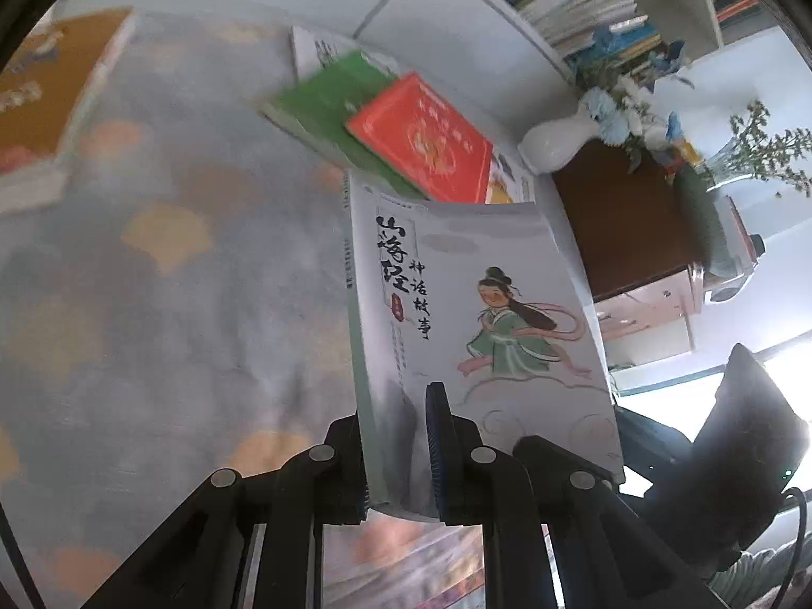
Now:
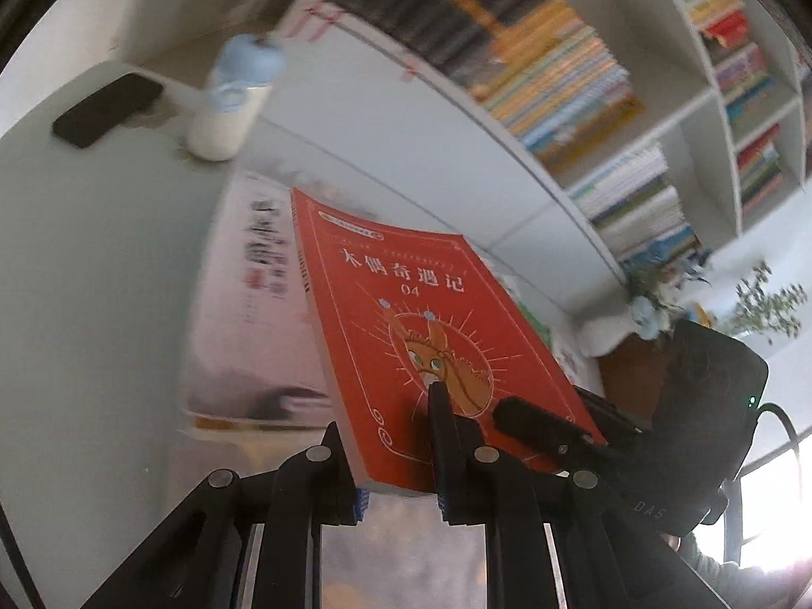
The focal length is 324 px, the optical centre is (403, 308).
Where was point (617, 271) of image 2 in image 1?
[561, 66]
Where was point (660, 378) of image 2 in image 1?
[643, 204]
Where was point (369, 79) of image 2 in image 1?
out of view
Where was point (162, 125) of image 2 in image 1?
out of view
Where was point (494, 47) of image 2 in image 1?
out of view
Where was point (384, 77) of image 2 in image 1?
out of view
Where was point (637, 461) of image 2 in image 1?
moved
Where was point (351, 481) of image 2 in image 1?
on the gripper
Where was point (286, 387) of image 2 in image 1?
out of view
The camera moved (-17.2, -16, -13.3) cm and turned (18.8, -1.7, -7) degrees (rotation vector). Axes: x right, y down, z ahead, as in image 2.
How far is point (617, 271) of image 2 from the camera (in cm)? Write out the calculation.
Same point in image 1: (561, 66)
Lens distortion: too large to triangulate
Depth by eye: about 62.9 cm
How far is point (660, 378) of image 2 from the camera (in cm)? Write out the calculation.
Same point in image 1: (643, 204)
Lens distortion: too large to triangulate
Depth by eye: about 61.1 cm
